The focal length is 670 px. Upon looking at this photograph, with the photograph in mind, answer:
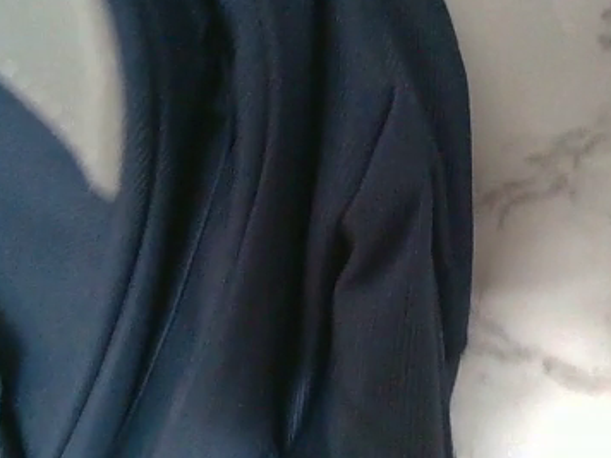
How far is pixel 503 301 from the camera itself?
124mm

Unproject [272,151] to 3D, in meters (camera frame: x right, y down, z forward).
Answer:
(-0.005, -0.012, 0.110)

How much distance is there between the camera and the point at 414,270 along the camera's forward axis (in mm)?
110

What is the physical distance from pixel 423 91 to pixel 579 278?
43 millimetres

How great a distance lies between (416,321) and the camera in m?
0.11

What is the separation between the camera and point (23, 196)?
12.8 cm

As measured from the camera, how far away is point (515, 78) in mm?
119

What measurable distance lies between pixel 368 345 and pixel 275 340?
0.02 meters

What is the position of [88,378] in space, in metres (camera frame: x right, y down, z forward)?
(-0.039, 0.027, 0.126)

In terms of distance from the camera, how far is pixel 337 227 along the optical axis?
0.11m

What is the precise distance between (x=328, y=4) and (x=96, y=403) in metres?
0.08

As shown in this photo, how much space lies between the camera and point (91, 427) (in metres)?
0.13

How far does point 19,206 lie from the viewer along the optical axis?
0.13 meters

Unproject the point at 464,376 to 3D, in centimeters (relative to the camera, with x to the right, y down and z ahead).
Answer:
(3.2, 3.0, 13.2)

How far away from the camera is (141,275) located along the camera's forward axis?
0.12 meters
